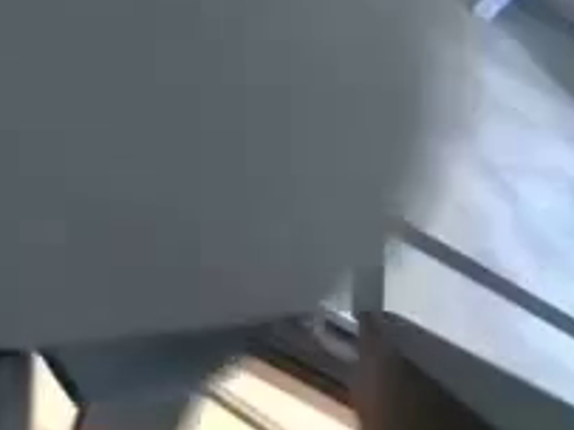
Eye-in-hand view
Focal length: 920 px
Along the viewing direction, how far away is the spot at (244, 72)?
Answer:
8.6 cm
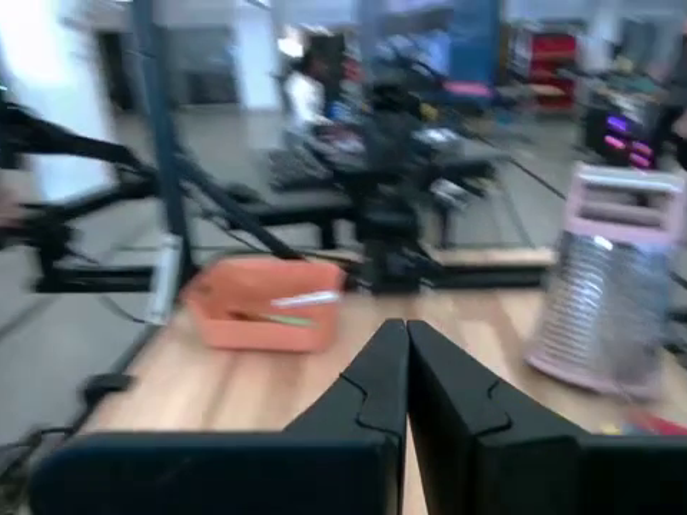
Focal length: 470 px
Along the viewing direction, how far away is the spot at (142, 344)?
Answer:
67.6 cm
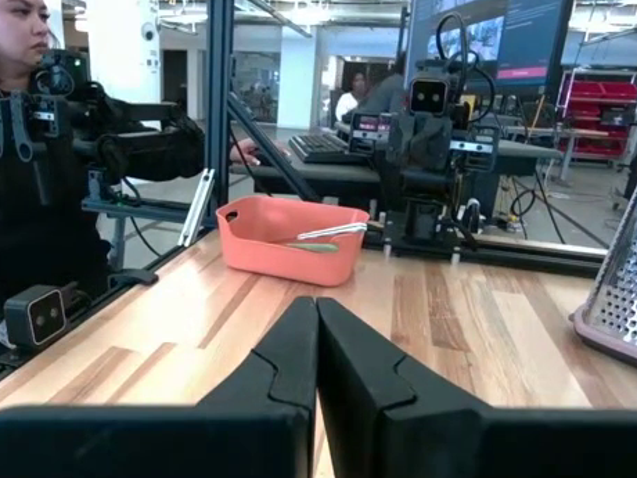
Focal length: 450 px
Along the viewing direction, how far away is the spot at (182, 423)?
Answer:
3.3 cm
